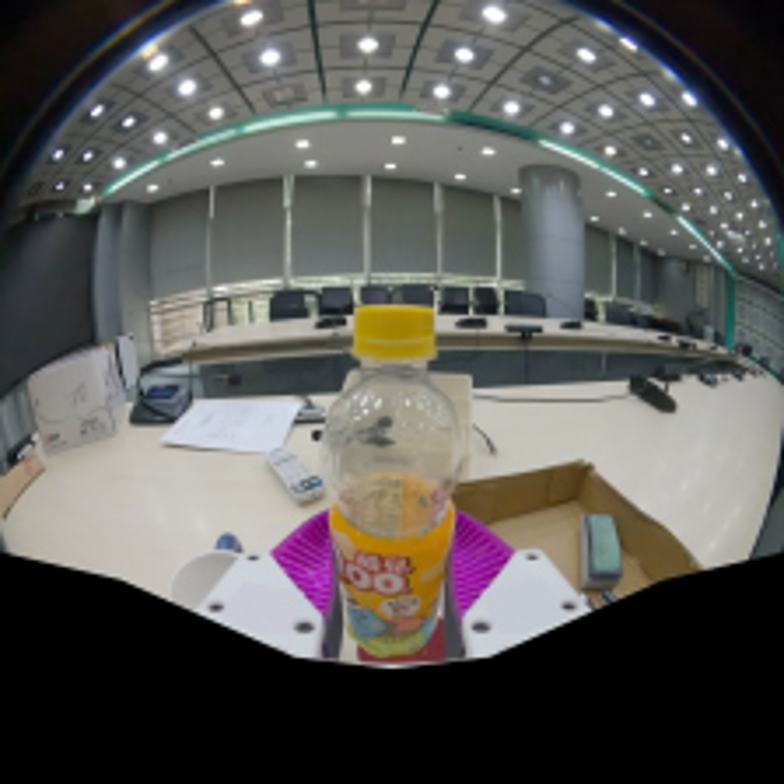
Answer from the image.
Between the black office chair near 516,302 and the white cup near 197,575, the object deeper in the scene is the black office chair.
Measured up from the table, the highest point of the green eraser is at 3.6 cm.
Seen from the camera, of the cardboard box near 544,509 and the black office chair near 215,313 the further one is the black office chair.
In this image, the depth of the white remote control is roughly 39.4 cm.
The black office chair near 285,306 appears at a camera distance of 423.9 cm.
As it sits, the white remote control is 2.6 cm tall.
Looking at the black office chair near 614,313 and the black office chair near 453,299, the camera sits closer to the black office chair near 614,313.
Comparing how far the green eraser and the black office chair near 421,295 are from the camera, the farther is the black office chair.
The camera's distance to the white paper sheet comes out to 58.9 cm.
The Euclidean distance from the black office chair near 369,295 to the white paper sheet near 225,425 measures 458.9 cm.
